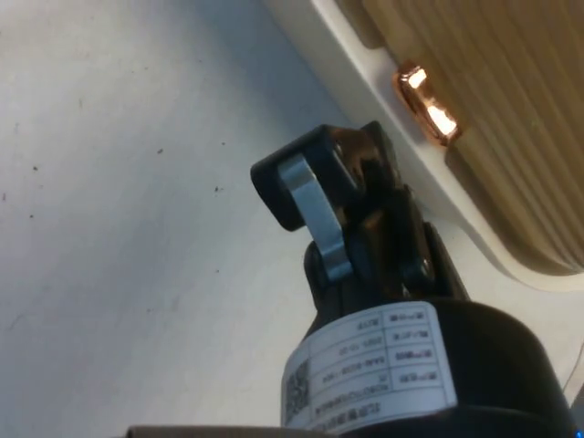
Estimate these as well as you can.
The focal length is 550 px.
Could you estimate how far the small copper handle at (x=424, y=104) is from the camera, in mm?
240

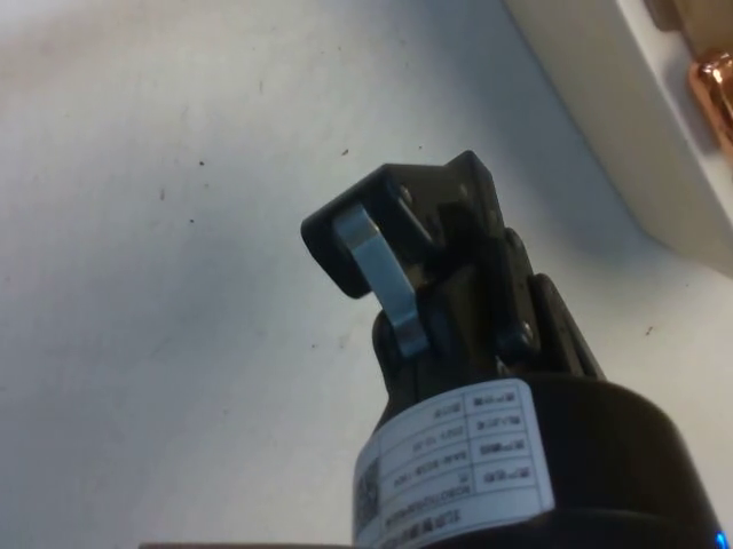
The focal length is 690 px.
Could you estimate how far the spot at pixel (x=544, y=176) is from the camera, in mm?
395

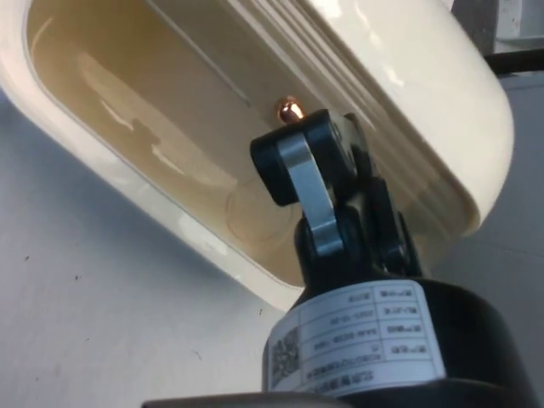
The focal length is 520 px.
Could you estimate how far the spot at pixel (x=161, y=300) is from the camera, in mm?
507

